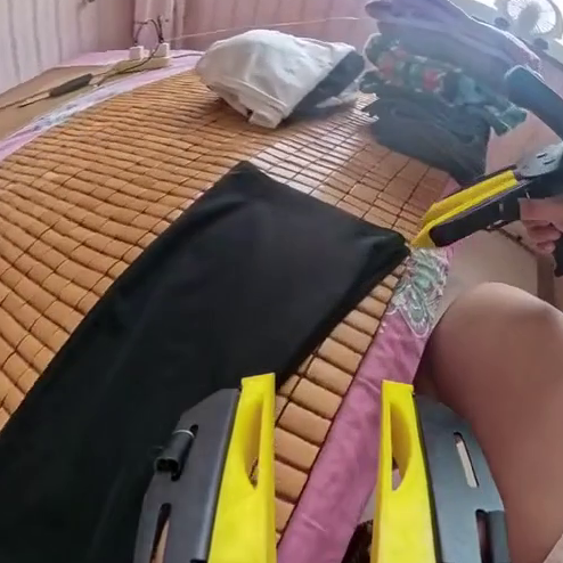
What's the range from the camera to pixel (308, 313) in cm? 32.2 cm.
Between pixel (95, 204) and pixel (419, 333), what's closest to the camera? Pixel (419, 333).
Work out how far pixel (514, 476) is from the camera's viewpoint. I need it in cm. 17.3 cm.
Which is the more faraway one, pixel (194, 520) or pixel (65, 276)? Pixel (65, 276).
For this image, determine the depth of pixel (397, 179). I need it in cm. 55.4 cm.
